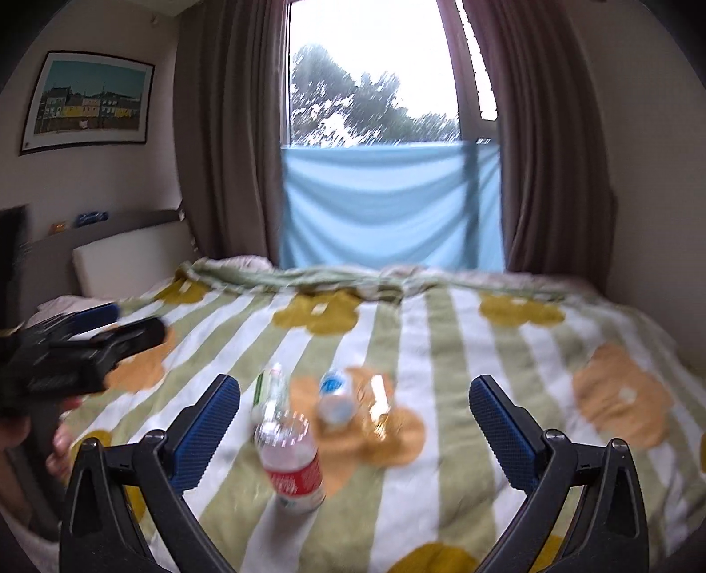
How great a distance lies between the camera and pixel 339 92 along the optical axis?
1139 millimetres

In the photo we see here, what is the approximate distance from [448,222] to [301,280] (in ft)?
2.457

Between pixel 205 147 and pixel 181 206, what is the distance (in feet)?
1.169

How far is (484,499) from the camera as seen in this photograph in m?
0.223

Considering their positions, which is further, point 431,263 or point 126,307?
point 431,263

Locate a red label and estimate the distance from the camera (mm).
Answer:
[297, 480], 226 mm

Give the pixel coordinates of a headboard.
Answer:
[53, 265]

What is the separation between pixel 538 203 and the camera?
900mm

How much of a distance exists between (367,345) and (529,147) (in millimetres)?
1010

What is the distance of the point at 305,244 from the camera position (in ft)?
4.525

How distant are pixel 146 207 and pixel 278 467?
1.384 metres

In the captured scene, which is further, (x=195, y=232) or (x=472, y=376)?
(x=195, y=232)

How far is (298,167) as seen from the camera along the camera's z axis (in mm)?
1252

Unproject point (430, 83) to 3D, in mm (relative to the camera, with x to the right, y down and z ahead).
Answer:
(383, -1026, 1051)

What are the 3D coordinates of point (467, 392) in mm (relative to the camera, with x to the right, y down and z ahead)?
(204, 186, 430)

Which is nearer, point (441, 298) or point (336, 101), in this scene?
point (441, 298)

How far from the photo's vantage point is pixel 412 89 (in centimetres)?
108.0

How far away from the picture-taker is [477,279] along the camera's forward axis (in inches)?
36.86

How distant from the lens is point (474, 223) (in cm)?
119.2
